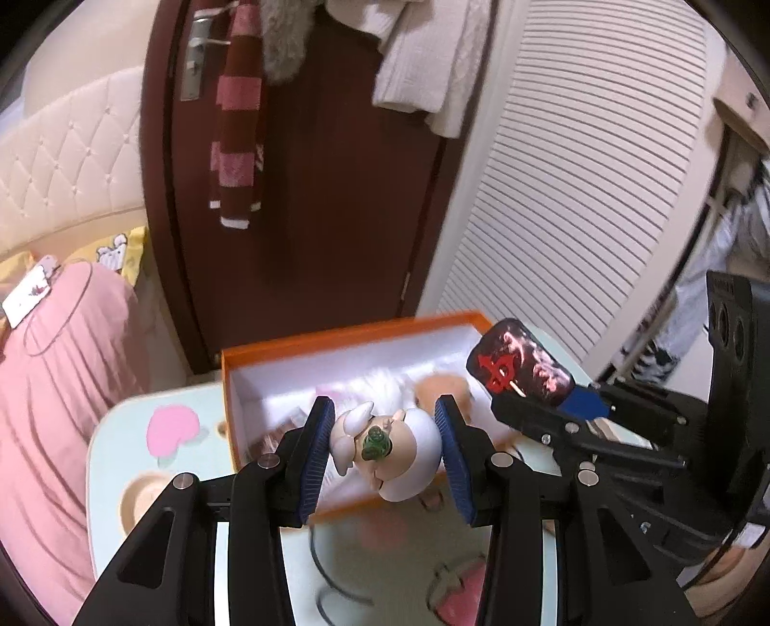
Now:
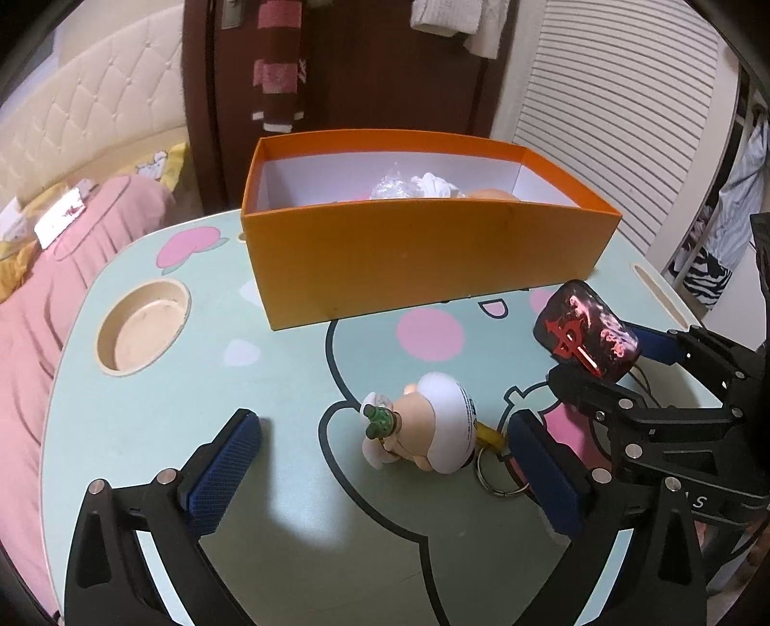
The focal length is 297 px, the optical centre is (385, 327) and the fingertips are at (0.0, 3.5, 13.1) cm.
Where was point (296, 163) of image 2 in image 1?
[260, 369]
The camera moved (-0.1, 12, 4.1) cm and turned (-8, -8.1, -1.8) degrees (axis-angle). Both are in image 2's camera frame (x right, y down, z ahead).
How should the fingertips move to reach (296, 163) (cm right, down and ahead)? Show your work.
Match in image 1: (260, 369)
Lens distortion: too large to triangulate
Depth by eye ~ 18.9 cm
Right of the camera ~ -6.6 cm
Down from the camera ~ -12.1 cm
From the fingertips = (right, down, depth) - fingertips = (-6.6, -12.1, 18.9) - (0.0, 3.5, 13.1) = (-6.6, -15.6, 5.8) cm
Would closing now pinch that exact spot? no
